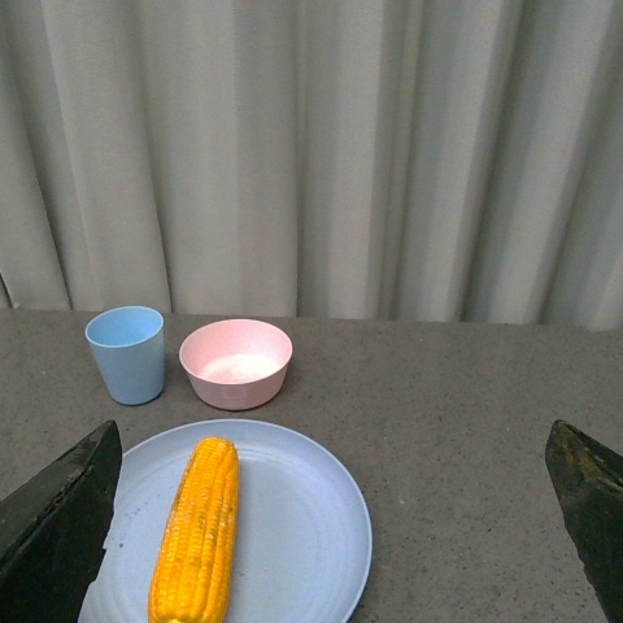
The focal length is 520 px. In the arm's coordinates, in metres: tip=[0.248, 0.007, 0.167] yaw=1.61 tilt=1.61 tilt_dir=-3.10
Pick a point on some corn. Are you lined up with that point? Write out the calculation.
Corn: pixel (192, 574)
Going straight down, the gripper lands: below the picture
Gap right in the picture ~ -0.069 m
Gap up in the picture ~ 0.129 m
Picture right, in the arm's axes = (cos(yaw), sin(yaw)) = (cos(1.61), sin(1.61)) = (-0.039, 0.999)
Picture up, in the arm's axes = (-sin(yaw), cos(yaw)) = (-0.999, -0.039)
Move = gap right * picture right + gap up * picture up = -0.069 * (-0.039, 0.999) + 0.129 * (-0.999, -0.039) = (-0.126, -0.074) m
Target = tip + move = (0.248, 0.007) + (-0.126, -0.074) = (0.122, -0.067) m
Length of the move = sqrt((-0.126)**2 + (-0.074)**2) = 0.146 m
Lined up (within 0.02 m)? 0.146 >= 0.02, so no
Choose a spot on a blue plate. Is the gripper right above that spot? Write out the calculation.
Blue plate: pixel (304, 535)
Going straight down, the gripper lands: below the picture
Gap right in the picture ~ 0.002 m
Gap up in the picture ~ 0.192 m
Picture right, in the arm's axes = (cos(yaw), sin(yaw)) = (cos(1.61), sin(1.61)) = (-0.039, 0.999)
Picture up, in the arm's axes = (-sin(yaw), cos(yaw)) = (-0.999, -0.039)
Move = gap right * picture right + gap up * picture up = 0.002 * (-0.039, 0.999) + 0.192 * (-0.999, -0.039) = (-0.192, -0.005) m
Target = tip + move = (0.248, 0.007) + (-0.192, -0.005) = (0.056, 0.002) m
Length of the move = sqrt((-0.192)**2 + (-0.005)**2) = 0.192 m
Lined up (within 0.02 m)? 0.192 >= 0.02, so no
